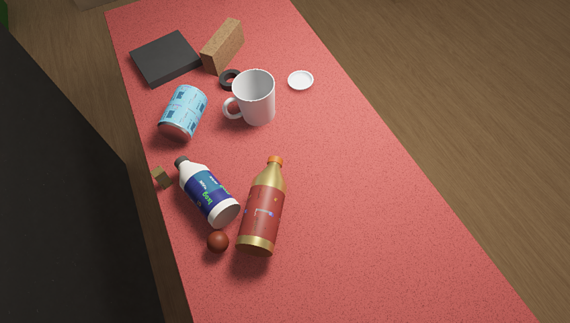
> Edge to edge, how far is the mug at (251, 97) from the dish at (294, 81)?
6 cm
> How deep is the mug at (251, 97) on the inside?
9 cm
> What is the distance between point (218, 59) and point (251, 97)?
13 cm
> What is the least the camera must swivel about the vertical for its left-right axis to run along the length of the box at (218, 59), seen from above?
64°
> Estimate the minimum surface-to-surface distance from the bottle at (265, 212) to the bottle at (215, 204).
1 cm
